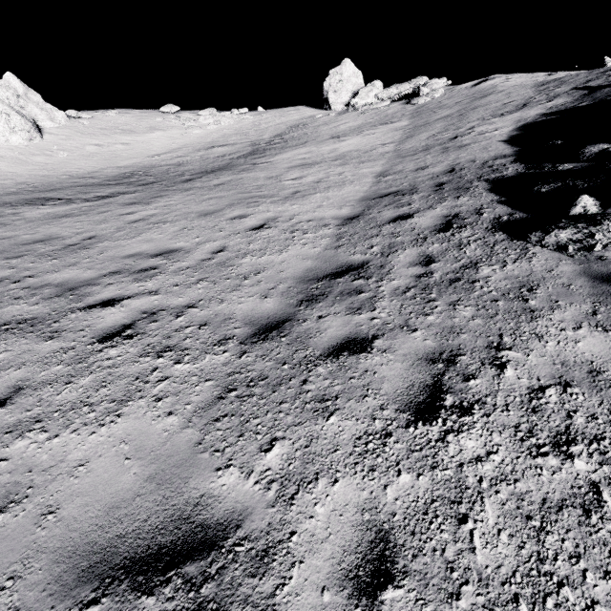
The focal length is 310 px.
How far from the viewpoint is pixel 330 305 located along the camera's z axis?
4.39 metres

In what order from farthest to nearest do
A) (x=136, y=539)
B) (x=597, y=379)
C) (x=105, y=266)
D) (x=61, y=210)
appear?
(x=61, y=210), (x=105, y=266), (x=597, y=379), (x=136, y=539)

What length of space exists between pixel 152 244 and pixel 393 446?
6.81m

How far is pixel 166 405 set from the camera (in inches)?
125

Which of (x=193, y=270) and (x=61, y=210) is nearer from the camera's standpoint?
(x=193, y=270)

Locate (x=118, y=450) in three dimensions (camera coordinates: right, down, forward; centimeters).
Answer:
(-170, 132, 278)

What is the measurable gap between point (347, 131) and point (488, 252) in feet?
47.7

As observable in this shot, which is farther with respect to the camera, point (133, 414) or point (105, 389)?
point (105, 389)

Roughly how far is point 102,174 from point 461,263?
18.3 metres

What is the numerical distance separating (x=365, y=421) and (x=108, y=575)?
2095 millimetres

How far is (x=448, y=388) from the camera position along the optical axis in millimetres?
2879

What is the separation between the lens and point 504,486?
219 cm

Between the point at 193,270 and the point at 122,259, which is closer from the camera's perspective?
the point at 193,270

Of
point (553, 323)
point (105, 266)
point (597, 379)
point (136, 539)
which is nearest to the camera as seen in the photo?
point (136, 539)

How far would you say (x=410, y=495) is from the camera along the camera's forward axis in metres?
2.21

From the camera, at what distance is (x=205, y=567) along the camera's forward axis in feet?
6.57

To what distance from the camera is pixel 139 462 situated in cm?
266

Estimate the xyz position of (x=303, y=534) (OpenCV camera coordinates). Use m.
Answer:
(-0.02, 1.57, 2.09)

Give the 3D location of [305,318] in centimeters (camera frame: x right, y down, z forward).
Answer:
(1, 18, 419)

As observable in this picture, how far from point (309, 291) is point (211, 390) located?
86.2 inches

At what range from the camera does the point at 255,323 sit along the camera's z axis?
426cm

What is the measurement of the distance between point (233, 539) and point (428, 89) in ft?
75.7

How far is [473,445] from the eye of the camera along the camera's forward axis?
2.44 m
